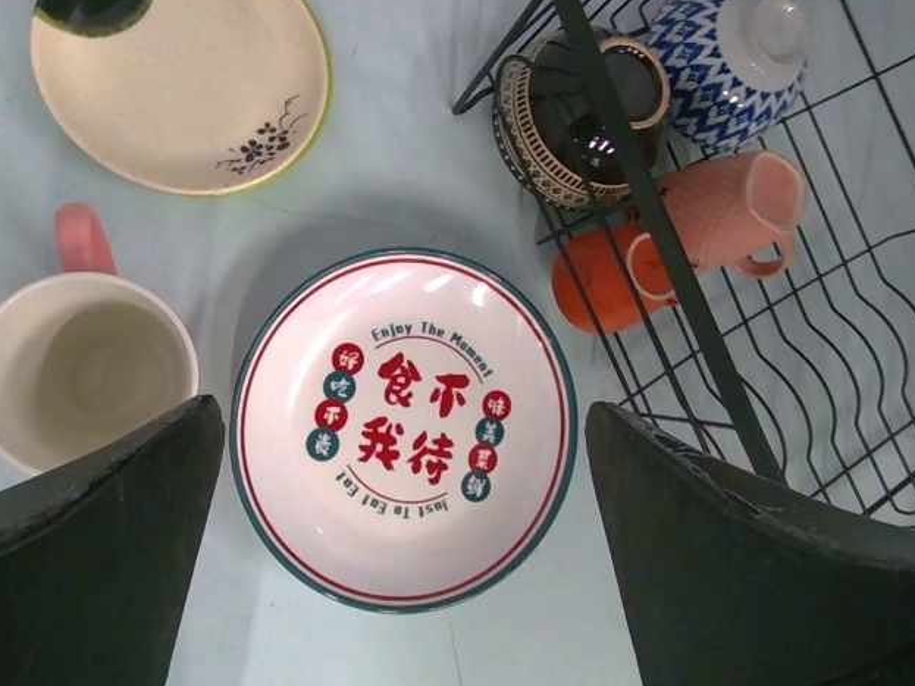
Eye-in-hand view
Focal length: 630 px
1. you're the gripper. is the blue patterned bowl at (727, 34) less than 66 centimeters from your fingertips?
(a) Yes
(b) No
a
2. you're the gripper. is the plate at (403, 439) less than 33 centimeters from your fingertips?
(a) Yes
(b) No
a
